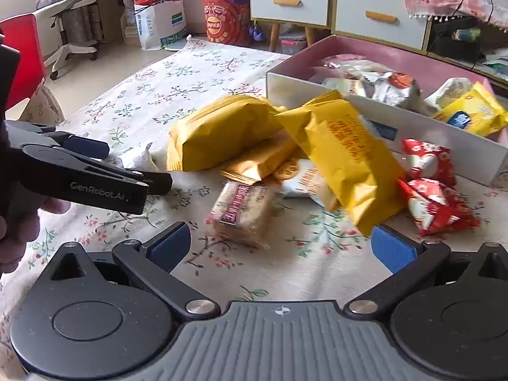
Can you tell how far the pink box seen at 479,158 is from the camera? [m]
0.203m
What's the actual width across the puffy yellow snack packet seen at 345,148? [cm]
5.0cm
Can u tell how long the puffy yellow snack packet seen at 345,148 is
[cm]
10.1cm
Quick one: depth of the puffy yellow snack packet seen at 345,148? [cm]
18.2cm
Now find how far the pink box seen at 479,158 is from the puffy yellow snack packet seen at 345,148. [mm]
134mm
